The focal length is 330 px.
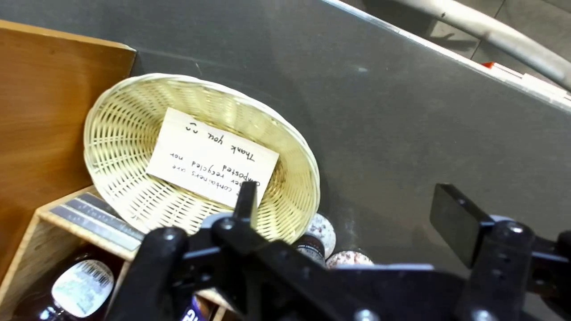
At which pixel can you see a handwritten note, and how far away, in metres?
(214, 156), 0.345 metres

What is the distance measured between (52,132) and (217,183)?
15.0cm

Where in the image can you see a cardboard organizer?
[26,250]

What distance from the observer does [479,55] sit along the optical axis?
15.97 inches

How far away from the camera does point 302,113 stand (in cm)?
34.1

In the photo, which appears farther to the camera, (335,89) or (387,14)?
(387,14)

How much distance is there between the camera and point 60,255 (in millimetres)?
356

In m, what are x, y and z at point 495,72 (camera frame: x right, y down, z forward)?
(0.202, -0.084, 0.315)

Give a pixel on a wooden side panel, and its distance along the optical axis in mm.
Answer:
(57, 102), 270 mm

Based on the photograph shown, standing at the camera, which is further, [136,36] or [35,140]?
[136,36]

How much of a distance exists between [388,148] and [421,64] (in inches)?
3.40

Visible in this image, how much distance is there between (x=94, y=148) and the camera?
32.0cm

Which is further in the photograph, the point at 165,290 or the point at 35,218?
the point at 35,218

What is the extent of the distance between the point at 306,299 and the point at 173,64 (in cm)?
33.1

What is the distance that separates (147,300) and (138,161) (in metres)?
0.30

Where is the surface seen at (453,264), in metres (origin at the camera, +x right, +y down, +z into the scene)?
(0.179, 0.111, 0.350)

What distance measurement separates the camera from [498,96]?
31.2 cm

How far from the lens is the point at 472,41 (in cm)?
40.6

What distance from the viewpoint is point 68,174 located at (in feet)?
1.06

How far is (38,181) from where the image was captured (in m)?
0.29

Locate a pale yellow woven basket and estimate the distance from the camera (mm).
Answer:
[129, 120], 337 mm
